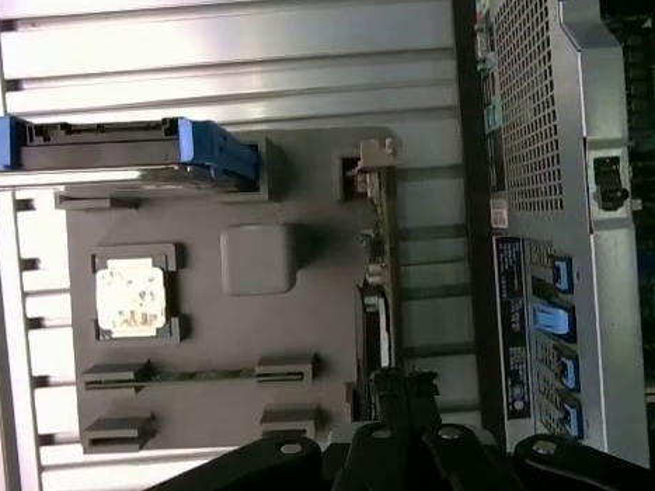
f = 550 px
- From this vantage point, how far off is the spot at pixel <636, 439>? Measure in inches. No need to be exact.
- approx. 8 in
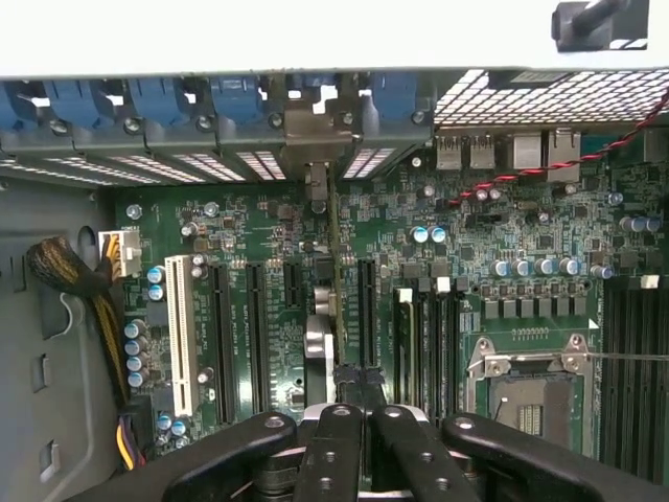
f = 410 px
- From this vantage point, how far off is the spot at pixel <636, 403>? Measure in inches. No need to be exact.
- approx. 10 in
